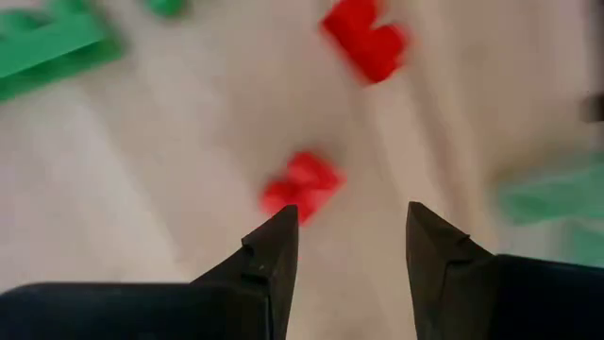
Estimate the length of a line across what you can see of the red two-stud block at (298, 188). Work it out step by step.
Actual size ~ 4.1 cm
Opposite edges: (284, 175), (320, 207)
Apparent size = sqrt((320 - 284)**2 + (207 - 175)**2) = 48 px
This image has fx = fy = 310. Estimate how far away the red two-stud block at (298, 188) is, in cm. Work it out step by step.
Depth = focal length * actual size / apparent size = 310 * 4.1 / 48 = 26.5 cm
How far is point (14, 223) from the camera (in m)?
0.232
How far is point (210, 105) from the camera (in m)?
0.240
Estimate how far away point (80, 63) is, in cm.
21.4
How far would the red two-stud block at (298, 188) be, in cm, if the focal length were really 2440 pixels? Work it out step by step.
Depth = focal length * actual size / apparent size = 2440 * 4.1 / 48 = 208.4 cm
